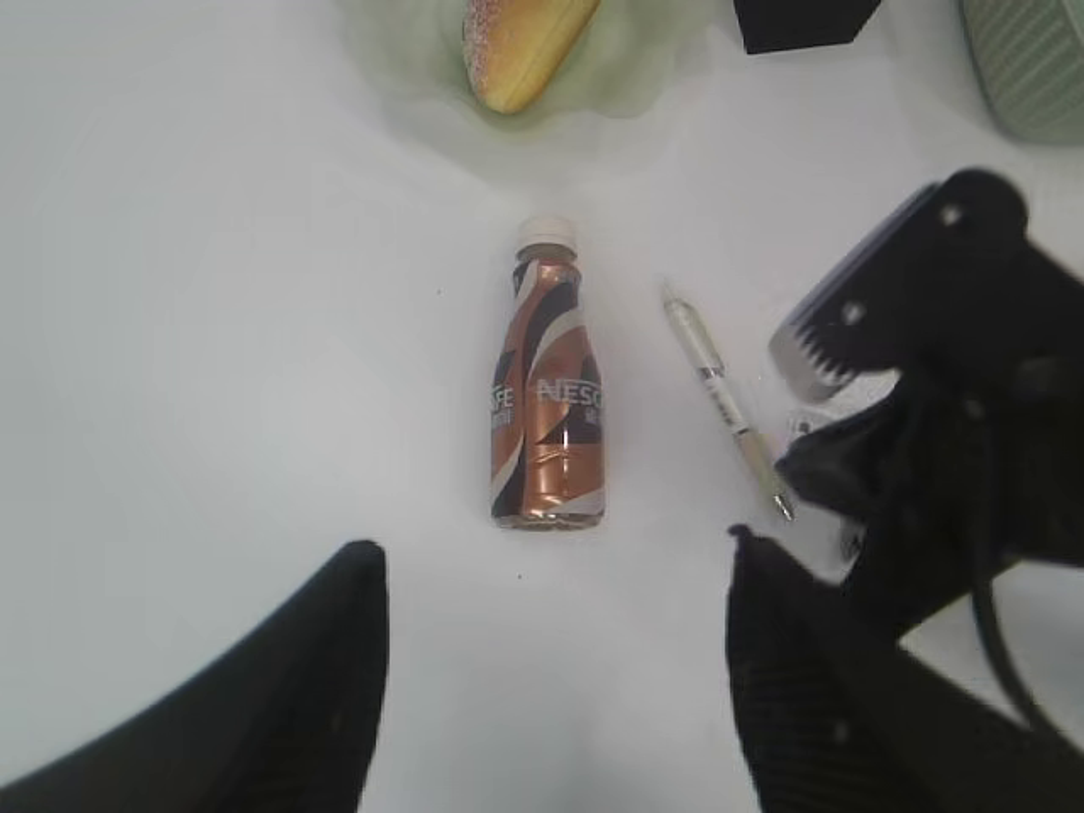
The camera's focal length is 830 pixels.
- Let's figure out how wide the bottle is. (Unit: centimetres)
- ~5.1 cm
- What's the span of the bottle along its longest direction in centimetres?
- ~16.5 cm
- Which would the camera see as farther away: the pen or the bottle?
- the pen
